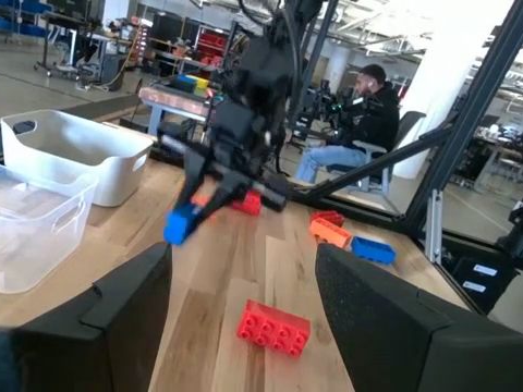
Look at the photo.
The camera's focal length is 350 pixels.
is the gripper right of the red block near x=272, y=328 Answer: No.
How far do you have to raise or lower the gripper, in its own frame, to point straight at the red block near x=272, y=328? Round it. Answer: It's 17 centimeters down.
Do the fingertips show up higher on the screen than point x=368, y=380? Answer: Yes.
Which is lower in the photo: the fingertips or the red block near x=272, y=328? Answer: In the photo, the red block near x=272, y=328 appears lower than the fingertips.
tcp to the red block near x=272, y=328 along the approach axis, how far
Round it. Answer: 17 centimeters from the fingertips.
